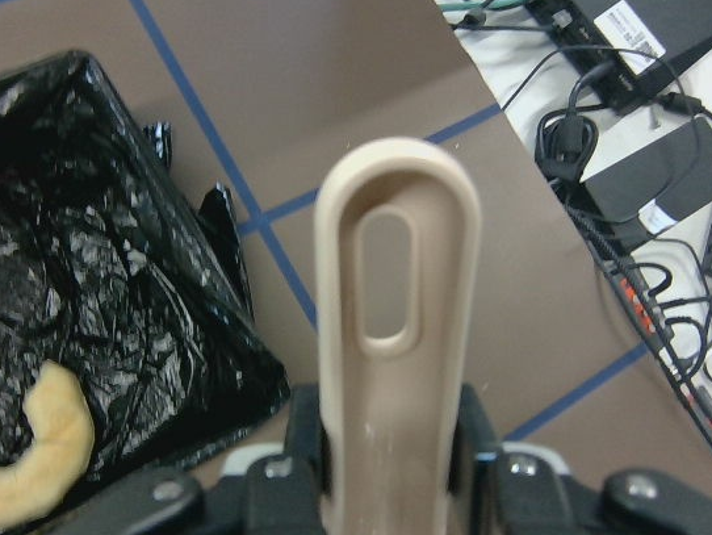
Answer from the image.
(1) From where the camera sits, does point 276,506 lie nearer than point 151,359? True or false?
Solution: true
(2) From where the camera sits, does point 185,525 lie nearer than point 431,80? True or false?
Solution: true
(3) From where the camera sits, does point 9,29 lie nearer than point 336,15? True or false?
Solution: true
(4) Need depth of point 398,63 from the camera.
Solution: roughly 0.535 meters
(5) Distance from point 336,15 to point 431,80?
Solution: roughly 0.100 meters
